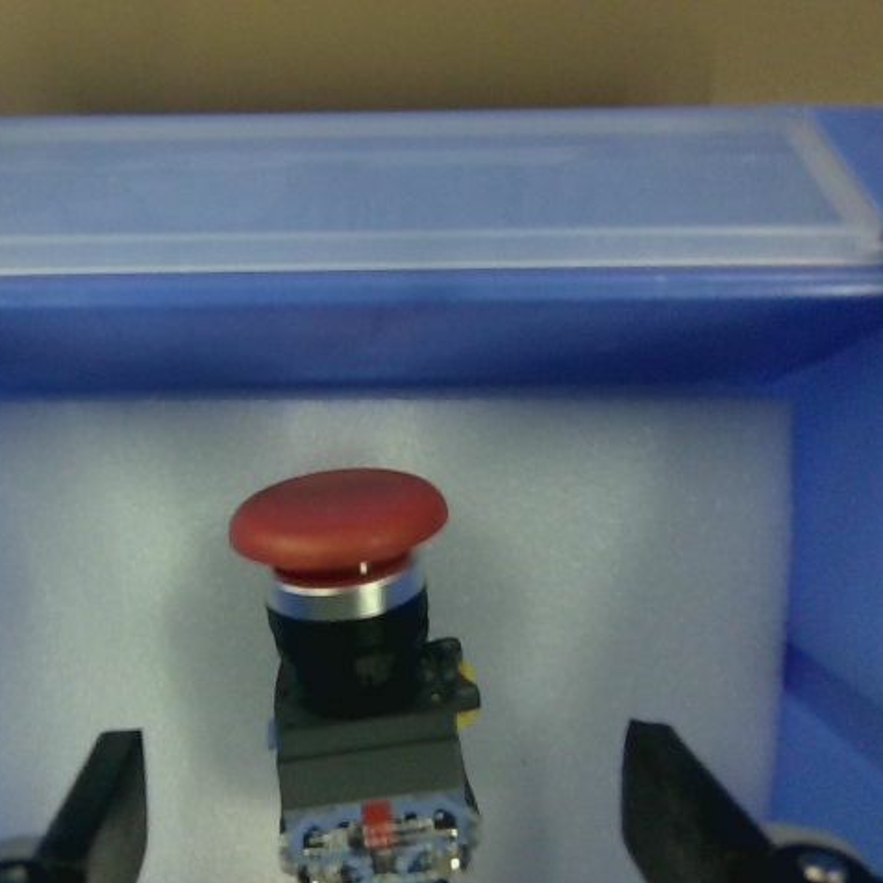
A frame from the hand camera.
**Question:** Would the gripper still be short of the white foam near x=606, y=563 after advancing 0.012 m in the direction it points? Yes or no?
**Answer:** Yes.

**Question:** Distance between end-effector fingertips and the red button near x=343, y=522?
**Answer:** Around 4.7 cm to the red button near x=343, y=522.

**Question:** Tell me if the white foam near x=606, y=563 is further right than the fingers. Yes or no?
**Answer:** Yes.

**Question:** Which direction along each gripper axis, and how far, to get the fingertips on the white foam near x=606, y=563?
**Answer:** Move the gripper 4.9 cm right, 3.0 cm up and 2.3 cm forward.

